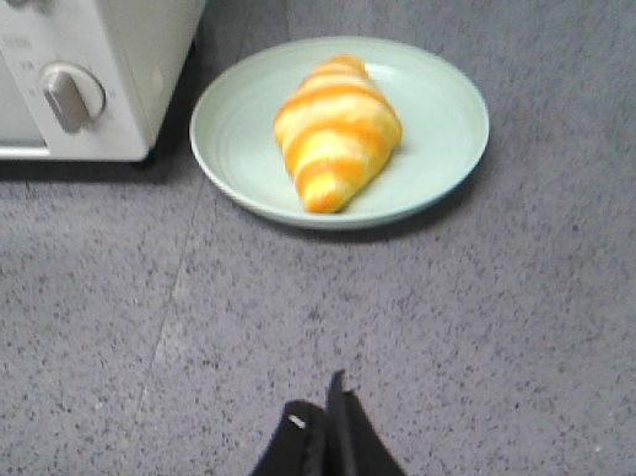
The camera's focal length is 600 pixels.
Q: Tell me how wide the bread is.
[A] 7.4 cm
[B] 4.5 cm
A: A
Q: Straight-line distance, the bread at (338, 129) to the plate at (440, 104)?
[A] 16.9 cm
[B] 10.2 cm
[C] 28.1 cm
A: B
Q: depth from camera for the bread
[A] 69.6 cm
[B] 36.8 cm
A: B
